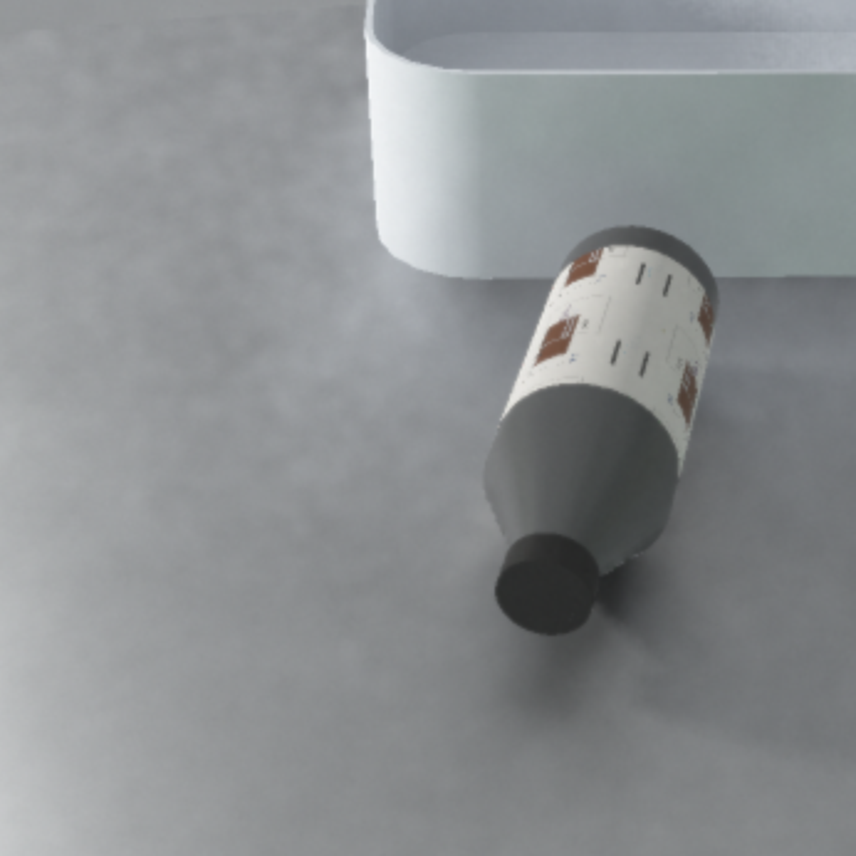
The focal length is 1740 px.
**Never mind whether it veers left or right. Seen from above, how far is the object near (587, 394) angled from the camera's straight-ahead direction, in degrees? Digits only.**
16

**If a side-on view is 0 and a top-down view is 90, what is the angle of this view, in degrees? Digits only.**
36

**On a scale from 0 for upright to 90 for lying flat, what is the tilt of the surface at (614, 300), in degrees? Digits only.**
89

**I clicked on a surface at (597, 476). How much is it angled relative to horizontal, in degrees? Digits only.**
37

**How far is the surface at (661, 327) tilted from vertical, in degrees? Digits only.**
57

